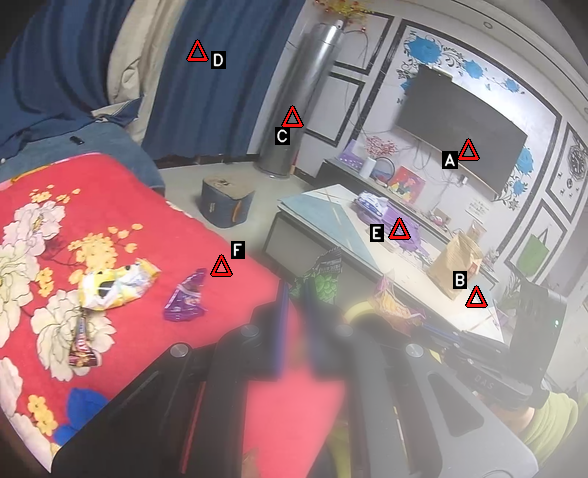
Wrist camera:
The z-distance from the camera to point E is 106.3 cm.
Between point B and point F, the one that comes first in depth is point F.
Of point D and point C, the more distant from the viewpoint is point C.
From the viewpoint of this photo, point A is 149.3 cm away.
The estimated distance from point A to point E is 135.9 cm.
